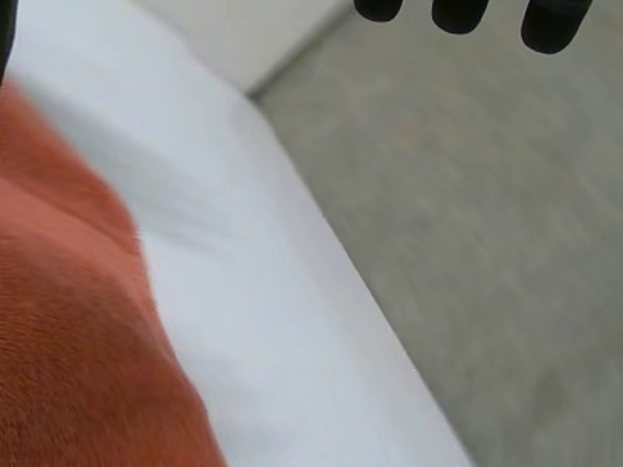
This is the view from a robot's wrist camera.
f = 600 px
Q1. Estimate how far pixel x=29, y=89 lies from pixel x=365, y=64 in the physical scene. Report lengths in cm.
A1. 56.4 centimeters.

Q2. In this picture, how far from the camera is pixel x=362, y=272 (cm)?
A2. 77.1 centimeters.

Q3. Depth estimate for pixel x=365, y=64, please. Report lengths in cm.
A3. 86.6 centimeters.

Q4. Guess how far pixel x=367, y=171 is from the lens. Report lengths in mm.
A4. 813 millimeters.

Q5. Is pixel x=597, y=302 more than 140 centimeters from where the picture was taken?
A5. No.

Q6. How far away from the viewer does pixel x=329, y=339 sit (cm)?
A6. 52.7 centimeters.

